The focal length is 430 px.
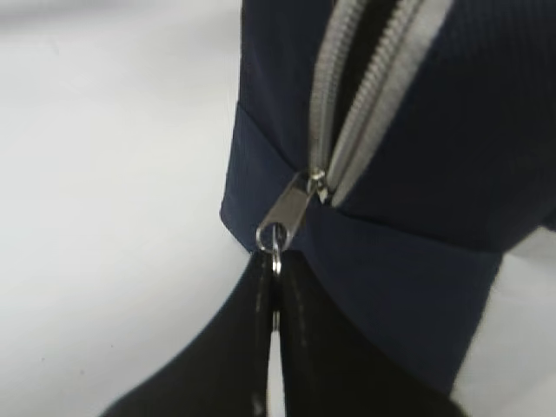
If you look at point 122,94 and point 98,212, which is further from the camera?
point 122,94

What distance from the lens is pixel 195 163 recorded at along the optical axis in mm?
272

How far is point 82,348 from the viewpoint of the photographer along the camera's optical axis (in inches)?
7.49

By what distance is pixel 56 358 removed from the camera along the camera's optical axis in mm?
187

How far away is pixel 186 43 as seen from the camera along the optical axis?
373mm

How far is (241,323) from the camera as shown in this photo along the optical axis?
0.270ft

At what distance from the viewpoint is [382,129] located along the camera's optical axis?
95 millimetres

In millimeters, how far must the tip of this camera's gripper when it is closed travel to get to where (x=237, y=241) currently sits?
114

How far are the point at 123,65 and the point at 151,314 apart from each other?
223 mm

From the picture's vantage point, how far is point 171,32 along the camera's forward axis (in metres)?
0.385

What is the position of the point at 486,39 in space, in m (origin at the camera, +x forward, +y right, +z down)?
(0.075, 0.036, -0.027)

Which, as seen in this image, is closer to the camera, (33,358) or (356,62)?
(356,62)

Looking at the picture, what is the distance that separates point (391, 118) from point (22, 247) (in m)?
0.211

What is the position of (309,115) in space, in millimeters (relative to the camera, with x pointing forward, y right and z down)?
(112, 8, -20)

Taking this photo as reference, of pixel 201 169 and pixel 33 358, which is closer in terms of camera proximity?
pixel 33 358

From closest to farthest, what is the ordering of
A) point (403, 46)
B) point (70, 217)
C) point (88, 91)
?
point (403, 46), point (70, 217), point (88, 91)

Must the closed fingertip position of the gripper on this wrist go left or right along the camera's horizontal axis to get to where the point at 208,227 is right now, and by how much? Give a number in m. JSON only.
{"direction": "left", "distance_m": 0.039}

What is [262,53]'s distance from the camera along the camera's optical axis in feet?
0.385

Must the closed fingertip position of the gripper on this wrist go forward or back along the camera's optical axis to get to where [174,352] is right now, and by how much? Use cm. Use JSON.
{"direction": "forward", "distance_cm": 7.0}

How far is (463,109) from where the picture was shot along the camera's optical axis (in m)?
0.087

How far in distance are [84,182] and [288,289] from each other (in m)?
0.202

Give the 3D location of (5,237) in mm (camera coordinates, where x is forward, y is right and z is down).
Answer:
(228, -146, 24)

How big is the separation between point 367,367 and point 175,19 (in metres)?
0.403

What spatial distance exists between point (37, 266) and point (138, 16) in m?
0.278

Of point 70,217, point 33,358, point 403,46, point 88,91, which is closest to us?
point 403,46

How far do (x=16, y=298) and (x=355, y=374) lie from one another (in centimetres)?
19.7

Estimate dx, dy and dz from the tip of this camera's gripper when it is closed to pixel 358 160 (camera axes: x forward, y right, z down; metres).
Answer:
(-0.016, 0.020, -0.033)
